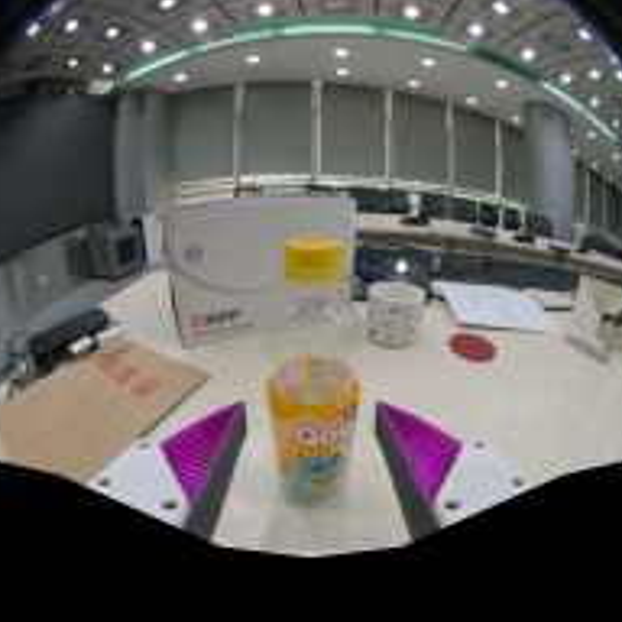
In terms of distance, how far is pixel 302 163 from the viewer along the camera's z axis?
179.06 inches

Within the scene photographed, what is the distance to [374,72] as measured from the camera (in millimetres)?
3233

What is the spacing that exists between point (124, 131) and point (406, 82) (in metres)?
4.72

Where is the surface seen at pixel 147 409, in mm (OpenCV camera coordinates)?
(-201, 124, 291)

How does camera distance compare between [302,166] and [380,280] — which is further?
[302,166]

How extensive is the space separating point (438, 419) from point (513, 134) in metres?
7.34

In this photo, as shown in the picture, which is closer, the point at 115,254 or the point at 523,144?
the point at 115,254

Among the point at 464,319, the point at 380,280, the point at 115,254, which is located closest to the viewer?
the point at 464,319

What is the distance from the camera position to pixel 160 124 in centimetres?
348.8

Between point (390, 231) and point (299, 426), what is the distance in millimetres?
1645

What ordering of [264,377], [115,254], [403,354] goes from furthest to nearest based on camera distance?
[115,254] → [403,354] → [264,377]

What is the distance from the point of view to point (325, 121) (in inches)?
166.55

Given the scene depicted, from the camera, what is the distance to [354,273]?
2.161 ft

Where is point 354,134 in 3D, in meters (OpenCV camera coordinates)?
(0.794, -3.181, 4.364)

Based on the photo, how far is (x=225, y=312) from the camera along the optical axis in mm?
432

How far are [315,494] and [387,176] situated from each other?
17.868 feet

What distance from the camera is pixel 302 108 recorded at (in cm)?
409.3

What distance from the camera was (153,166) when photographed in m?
3.64

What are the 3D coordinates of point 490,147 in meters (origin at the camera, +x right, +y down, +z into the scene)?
(3.942, -3.524, 4.429)

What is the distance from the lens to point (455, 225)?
2.06 metres

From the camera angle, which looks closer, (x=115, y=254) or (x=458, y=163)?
(x=115, y=254)

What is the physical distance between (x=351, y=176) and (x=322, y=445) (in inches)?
206.71

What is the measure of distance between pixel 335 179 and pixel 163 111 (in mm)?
3439
